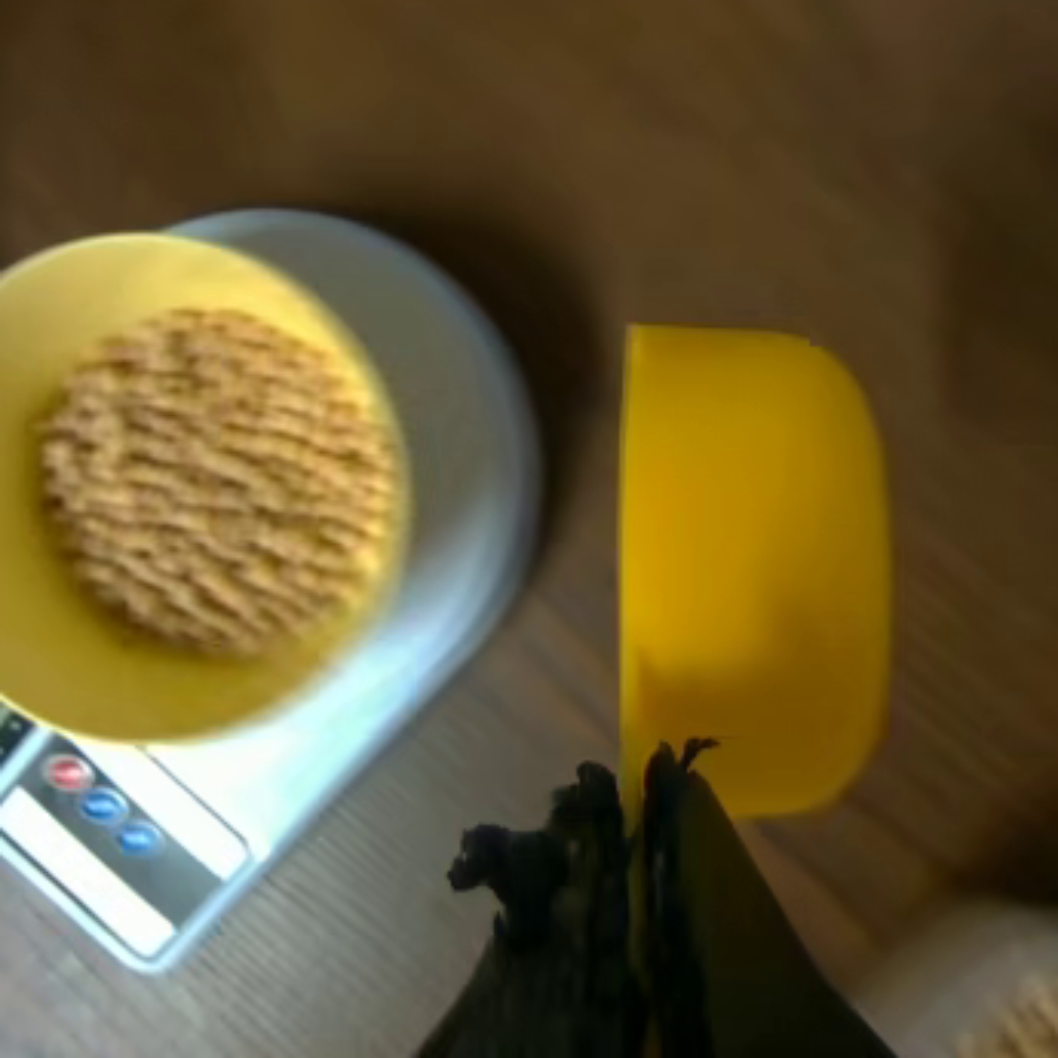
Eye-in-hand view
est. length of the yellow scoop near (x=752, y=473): 2.4in
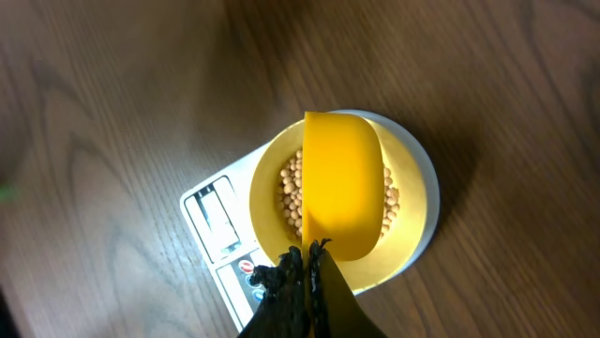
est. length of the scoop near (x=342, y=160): 2.3in
